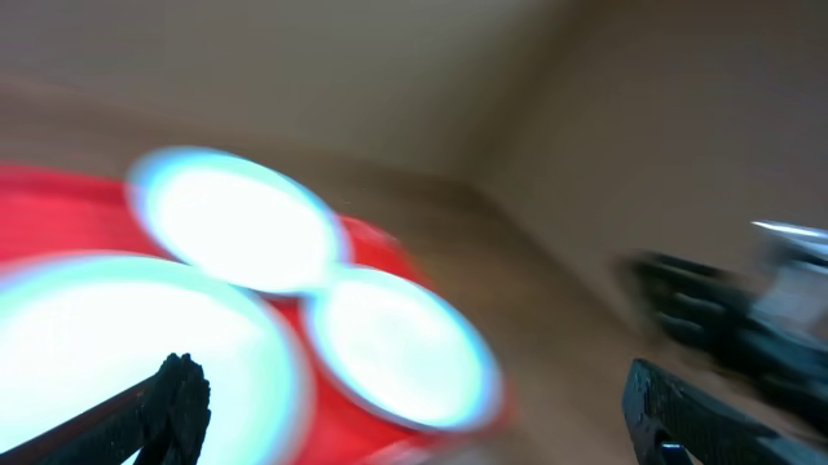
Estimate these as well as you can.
> If I wanted my jaws lined up with the red tray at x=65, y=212, how far would I slide sideways? A rough figure will do. Reply in plain English.
I need to move sideways to line up with the red tray, and the move is 0.27 m to the left.
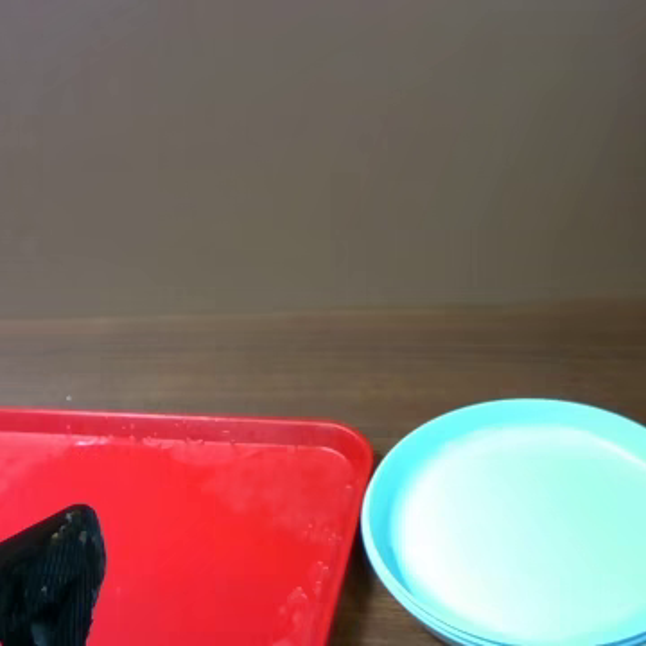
> If I wanted my jaws lined up with the red tray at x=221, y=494, how far would I slide sideways? A rough figure will do. Reply in plain English.
I need to move sideways to line up with the red tray, and the move is 0.11 m to the left.
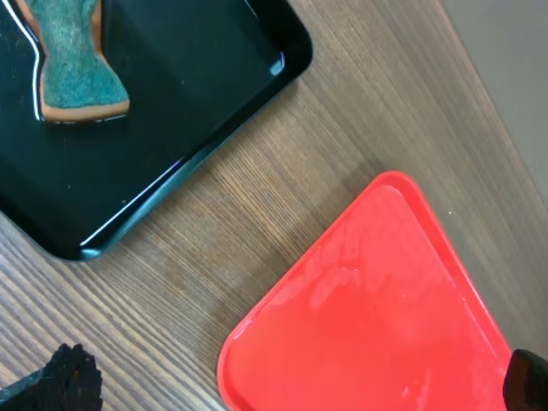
> If I wanted my jaws lined up with the sponge, how far would I slide sideways? A rough figure will do. Reply in plain English.
I need to move sideways to line up with the sponge, and the move is 0.14 m to the left.
